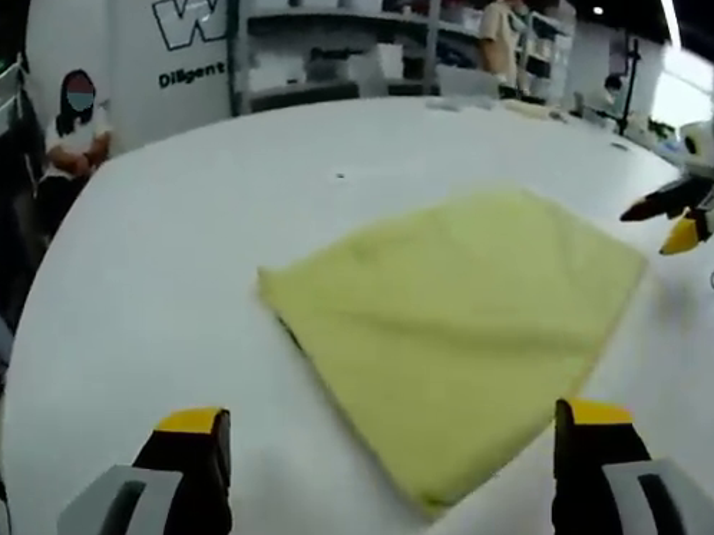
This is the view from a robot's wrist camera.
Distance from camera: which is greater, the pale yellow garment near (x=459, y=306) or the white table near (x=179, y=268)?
Checking the pale yellow garment near (x=459, y=306) against the white table near (x=179, y=268), the farther from the camera turns out to be the white table.
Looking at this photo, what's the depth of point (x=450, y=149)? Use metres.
The z-distance from the camera to point (x=450, y=149) is 0.510 metres.
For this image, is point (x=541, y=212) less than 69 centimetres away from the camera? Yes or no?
yes
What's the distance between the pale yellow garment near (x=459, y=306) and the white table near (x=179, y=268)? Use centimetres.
From the pale yellow garment near (x=459, y=306) to the white table near (x=179, y=268) it is 24.8 centimetres.
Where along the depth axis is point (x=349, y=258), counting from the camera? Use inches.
Point (x=349, y=258) lies at roughly 10.1 inches from the camera.
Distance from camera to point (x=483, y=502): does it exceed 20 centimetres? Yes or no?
no
